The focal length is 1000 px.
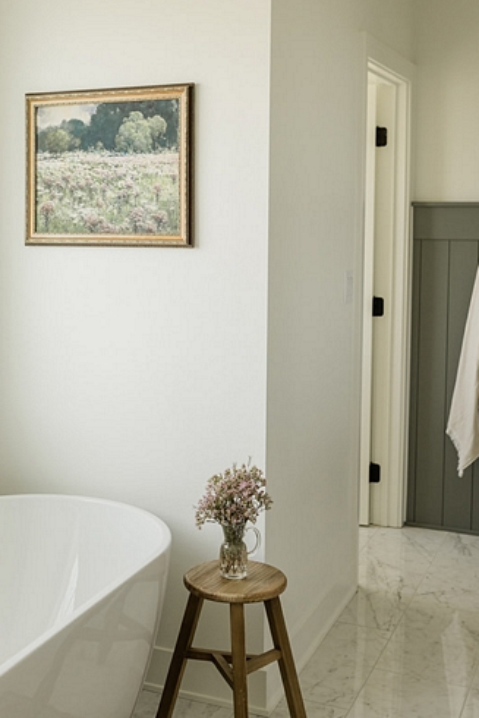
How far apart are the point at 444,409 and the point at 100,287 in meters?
2.18

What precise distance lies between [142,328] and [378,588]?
162 cm

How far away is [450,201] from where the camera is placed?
4.59 meters

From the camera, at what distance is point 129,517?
9.49ft

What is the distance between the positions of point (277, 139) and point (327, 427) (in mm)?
1100

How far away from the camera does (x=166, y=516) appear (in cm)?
305

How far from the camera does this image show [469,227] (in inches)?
179

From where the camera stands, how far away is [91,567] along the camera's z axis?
2926 millimetres

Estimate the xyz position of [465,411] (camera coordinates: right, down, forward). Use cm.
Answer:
(97, 22, 446)

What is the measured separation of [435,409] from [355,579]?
1.08m

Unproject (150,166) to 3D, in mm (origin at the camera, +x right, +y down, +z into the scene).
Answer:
(-264, -570, 2924)

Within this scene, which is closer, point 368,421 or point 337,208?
point 337,208

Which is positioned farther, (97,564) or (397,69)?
(397,69)

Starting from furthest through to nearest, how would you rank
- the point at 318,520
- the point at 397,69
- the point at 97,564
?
the point at 397,69
the point at 318,520
the point at 97,564

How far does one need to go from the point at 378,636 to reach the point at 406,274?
1727 millimetres

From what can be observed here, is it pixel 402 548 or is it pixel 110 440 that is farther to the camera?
pixel 402 548

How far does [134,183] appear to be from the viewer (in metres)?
2.95

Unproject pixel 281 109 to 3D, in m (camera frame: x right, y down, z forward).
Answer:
(0.12, -0.72, 2.86)

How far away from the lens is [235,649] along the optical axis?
2589 millimetres

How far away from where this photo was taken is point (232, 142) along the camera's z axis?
111 inches

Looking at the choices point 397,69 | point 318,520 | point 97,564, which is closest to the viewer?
point 97,564

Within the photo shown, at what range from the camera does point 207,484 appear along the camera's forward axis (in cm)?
298

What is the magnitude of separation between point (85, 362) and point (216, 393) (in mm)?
453
